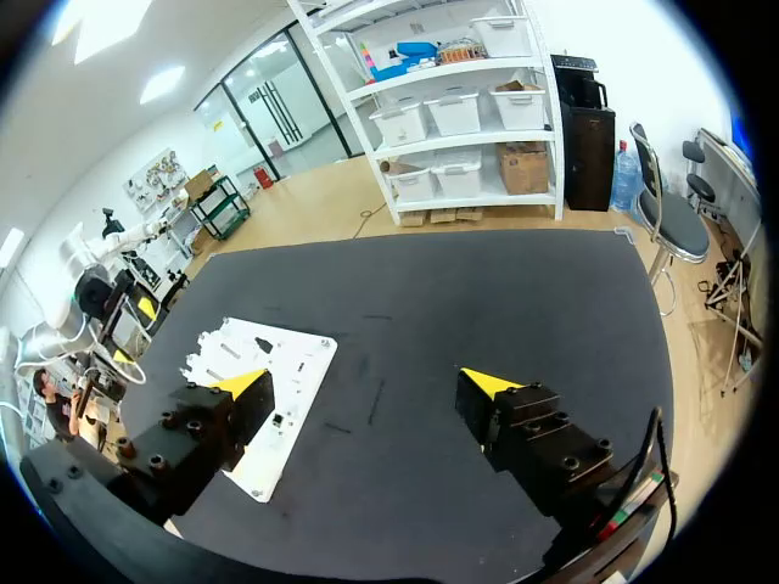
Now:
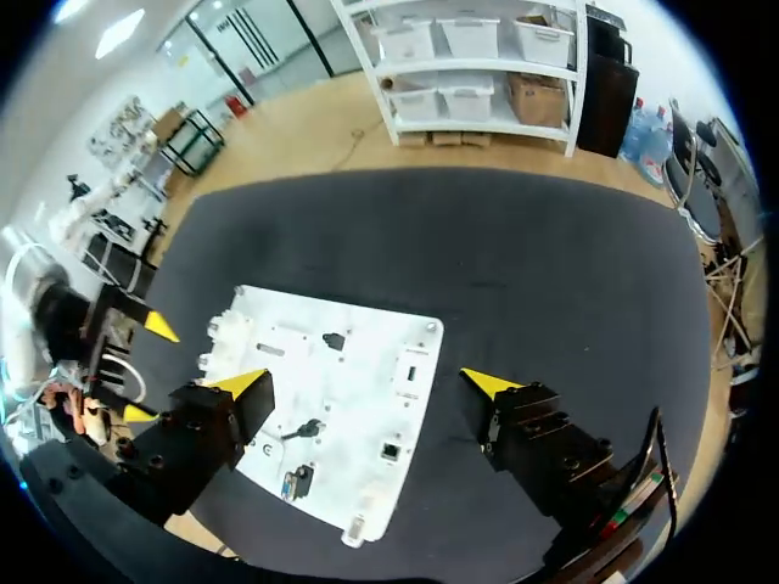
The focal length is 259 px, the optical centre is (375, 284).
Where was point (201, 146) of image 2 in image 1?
[228, 212]
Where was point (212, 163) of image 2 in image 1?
[237, 230]
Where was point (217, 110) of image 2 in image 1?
[245, 179]
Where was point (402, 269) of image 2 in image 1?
[325, 309]
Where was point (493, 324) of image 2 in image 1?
[373, 344]
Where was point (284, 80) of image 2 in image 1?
[307, 157]
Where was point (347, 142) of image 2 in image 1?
[356, 221]
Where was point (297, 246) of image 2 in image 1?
[270, 294]
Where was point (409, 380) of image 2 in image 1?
[302, 372]
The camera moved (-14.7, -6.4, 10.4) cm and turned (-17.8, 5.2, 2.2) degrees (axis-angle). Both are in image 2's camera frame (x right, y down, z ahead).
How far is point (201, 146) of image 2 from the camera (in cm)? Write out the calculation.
Same point in image 1: (228, 212)
Lens distortion: too large to triangulate
Estimated depth ≈ 224.6 cm
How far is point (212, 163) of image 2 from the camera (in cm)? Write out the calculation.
Same point in image 1: (237, 230)
Lens distortion: too large to triangulate
Estimated depth ≈ 225.3 cm
